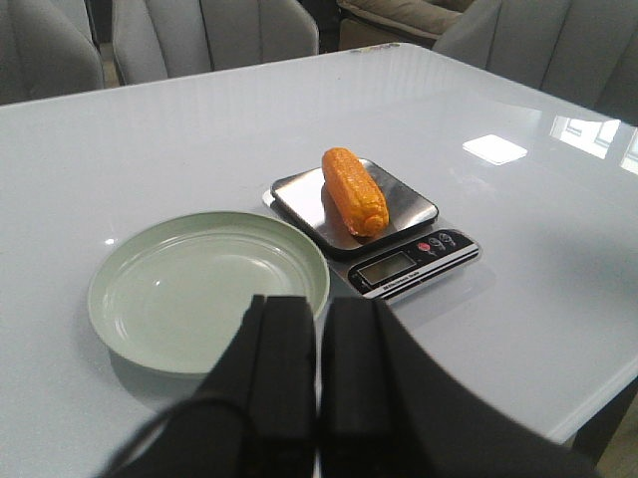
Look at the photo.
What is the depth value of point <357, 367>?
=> 88 millimetres
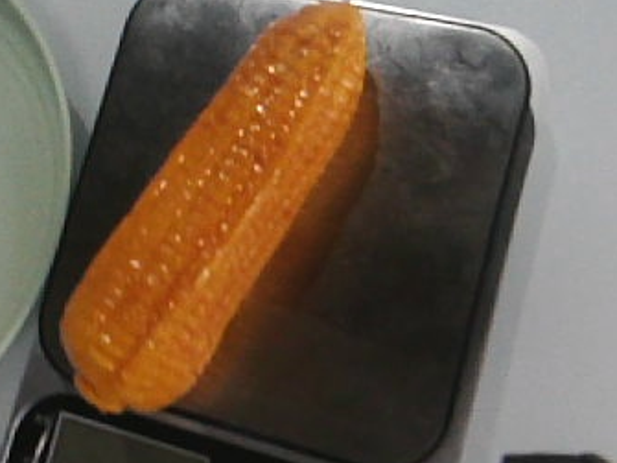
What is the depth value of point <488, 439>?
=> 304 millimetres
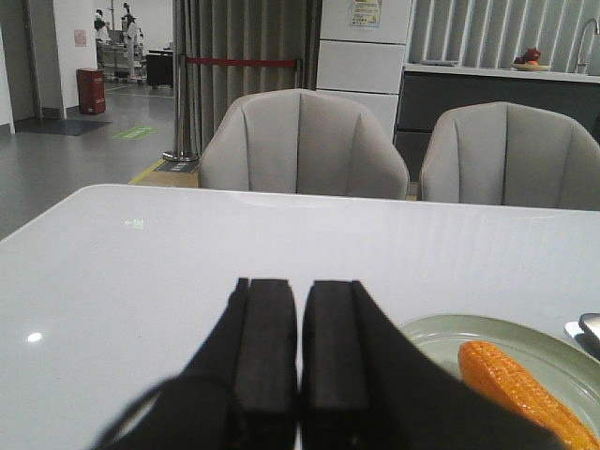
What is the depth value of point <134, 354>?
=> 418 millimetres
